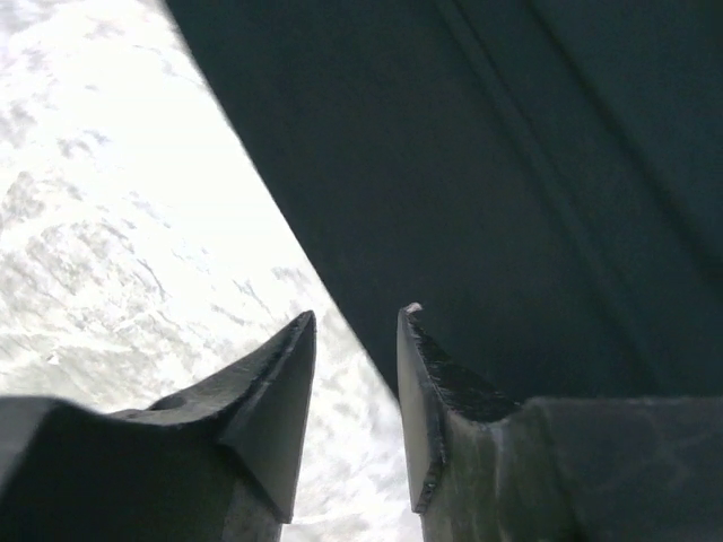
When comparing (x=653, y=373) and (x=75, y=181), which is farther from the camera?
(x=75, y=181)

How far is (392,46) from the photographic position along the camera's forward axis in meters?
0.235

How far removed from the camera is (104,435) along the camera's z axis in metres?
0.041

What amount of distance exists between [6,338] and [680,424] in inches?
14.27

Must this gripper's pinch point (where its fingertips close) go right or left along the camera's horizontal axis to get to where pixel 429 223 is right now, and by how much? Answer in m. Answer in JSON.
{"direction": "right", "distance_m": 0.037}

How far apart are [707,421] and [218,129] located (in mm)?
265

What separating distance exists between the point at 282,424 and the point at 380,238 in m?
0.155

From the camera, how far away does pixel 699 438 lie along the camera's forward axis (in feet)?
0.105

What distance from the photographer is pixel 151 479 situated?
0.050 meters

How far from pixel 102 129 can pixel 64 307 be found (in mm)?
113

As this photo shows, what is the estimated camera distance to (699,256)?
22.4cm

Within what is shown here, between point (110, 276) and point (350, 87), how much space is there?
0.603 ft

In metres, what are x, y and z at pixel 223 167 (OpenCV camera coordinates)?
(-0.085, -0.058, 0.256)

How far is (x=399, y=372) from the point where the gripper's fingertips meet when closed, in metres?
0.022

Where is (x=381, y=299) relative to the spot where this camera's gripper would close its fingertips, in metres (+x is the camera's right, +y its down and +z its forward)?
(0.011, -0.001, 0.099)

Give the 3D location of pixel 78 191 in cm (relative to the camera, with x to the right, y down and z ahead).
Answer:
(-17.9, -4.7, 26.9)

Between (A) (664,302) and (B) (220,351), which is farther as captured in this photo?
(B) (220,351)

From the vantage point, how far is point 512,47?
0.227 meters

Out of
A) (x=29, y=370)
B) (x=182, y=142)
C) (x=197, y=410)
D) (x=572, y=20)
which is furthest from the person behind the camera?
(x=29, y=370)

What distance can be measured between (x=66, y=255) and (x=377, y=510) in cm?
24.6

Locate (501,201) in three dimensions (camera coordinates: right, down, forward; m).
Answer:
(0.069, -0.036, 0.236)

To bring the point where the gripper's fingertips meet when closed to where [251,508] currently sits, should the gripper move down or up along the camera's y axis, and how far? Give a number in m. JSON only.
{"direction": "down", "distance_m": 0.024}

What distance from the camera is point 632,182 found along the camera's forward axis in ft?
0.740

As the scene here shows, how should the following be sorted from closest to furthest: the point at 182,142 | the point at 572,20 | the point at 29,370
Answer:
the point at 572,20
the point at 182,142
the point at 29,370

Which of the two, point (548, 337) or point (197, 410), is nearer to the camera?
point (197, 410)

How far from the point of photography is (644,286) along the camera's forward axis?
0.230 m

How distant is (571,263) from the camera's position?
23.4cm
